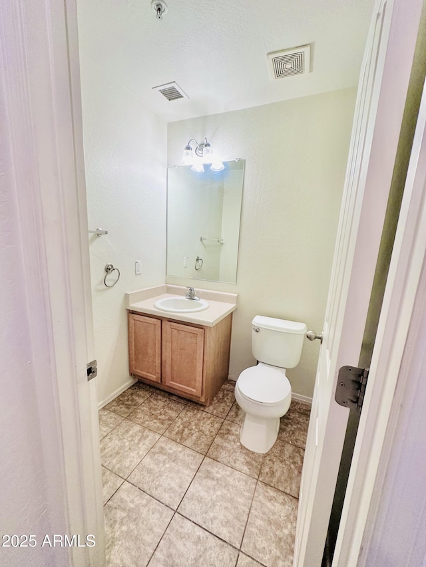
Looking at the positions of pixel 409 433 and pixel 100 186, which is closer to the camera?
pixel 409 433

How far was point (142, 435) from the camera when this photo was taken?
155 centimetres

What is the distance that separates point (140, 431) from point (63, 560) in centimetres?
92

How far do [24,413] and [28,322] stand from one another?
0.80ft

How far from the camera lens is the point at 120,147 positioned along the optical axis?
1678 millimetres

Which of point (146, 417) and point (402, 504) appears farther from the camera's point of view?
point (146, 417)

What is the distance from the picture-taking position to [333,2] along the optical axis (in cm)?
102

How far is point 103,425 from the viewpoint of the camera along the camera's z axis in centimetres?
163

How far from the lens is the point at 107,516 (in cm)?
109

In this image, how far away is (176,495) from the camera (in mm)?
1188

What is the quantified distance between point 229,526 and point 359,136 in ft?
5.68

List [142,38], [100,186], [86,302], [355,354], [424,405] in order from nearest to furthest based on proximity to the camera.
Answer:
[424,405]
[355,354]
[86,302]
[142,38]
[100,186]

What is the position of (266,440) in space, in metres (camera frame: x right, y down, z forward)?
(0.36, 1.06, 1.48)

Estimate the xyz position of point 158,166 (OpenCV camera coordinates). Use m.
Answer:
(-0.52, -1.12, 2.10)

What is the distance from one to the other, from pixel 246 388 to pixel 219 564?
754 mm

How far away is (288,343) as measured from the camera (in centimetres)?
173

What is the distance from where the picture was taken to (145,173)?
6.43 feet

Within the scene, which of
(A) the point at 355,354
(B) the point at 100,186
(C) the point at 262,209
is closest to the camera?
(A) the point at 355,354

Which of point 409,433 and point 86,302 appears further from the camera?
point 86,302

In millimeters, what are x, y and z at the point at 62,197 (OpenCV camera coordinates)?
(-371, -213, 540)

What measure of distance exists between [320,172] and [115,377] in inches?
93.6

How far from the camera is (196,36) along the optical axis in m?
1.20

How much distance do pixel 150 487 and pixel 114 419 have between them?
2.06ft
